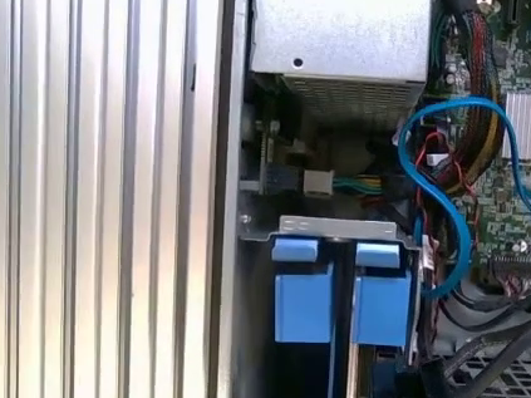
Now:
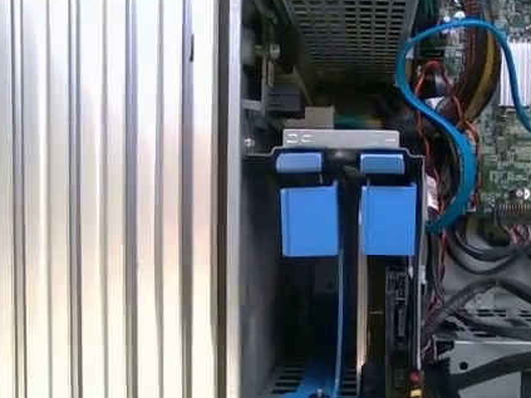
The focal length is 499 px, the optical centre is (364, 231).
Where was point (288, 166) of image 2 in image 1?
[283, 256]
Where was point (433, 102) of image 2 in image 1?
[435, 160]
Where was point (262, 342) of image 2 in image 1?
out of view
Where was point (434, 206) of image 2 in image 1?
[430, 266]
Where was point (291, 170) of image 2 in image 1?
[287, 259]
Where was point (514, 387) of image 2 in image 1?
out of view
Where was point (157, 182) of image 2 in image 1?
[154, 215]
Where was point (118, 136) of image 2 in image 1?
[116, 166]
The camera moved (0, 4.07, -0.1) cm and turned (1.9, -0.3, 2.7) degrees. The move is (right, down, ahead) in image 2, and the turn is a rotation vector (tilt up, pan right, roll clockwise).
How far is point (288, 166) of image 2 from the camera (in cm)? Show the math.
In image 1: (283, 256)
Lens distortion: small
With the camera's turn undone = (283, 256) rotated by (-1.9, 0.3, -2.7) degrees = (287, 276)
Shift in y = 276 - 166 = 110 px
Pixels from centre = 276 - 231 = 45 px
Depth = (focal length * move down - pixels from centre * move ahead) / shift = (499 * 4.07 - 45 * (-0.1)) / 110 = (2030.93 - (-4.5)) / 110 = 2035.43 / 110 = 18.5 cm
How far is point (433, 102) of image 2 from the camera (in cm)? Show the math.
In image 1: (435, 160)
Lens distortion: small
With the camera's turn undone = (435, 160) rotated by (-1.9, 0.3, -2.7) degrees = (434, 173)
Shift in y = 173 - 102 = 71 px
Pixels from centre = 173 - 231 = -58 px
Depth = (focal length * move down - pixels from centre * move ahead) / shift = (499 * 4.07 - (-58) * (-0.1)) / 71 = (2030.93 - 5.8) / 71 = 2025.13 / 71 = 28.5 cm
